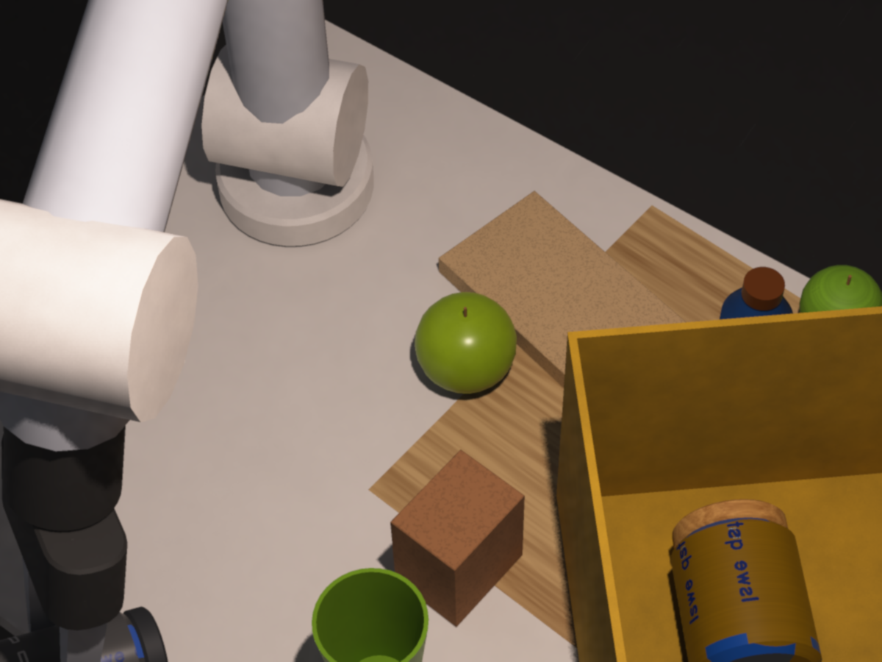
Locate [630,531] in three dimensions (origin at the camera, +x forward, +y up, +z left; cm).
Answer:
(132.0, -14.9, -14.1)

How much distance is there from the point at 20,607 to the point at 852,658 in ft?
1.976

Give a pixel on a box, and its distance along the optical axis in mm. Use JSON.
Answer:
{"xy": [459, 536], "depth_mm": 1221}

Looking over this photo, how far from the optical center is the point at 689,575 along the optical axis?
48.18 inches

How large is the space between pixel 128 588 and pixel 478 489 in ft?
0.904

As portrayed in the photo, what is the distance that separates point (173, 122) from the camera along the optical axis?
0.977 metres

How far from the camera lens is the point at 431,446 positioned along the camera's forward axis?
1.369m

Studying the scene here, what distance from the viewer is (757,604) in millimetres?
1187

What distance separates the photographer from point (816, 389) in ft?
4.053

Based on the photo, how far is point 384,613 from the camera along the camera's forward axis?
1223 mm

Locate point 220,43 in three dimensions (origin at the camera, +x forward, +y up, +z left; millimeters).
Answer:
(2734, 444, 340)

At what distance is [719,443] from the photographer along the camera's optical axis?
1287 millimetres

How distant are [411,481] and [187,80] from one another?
0.457 m

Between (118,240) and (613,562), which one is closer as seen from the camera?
(118,240)

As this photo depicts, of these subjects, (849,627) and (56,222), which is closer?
(56,222)

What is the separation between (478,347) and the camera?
4.398ft

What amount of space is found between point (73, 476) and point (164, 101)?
21.3cm

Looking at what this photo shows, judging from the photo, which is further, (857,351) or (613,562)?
(613,562)
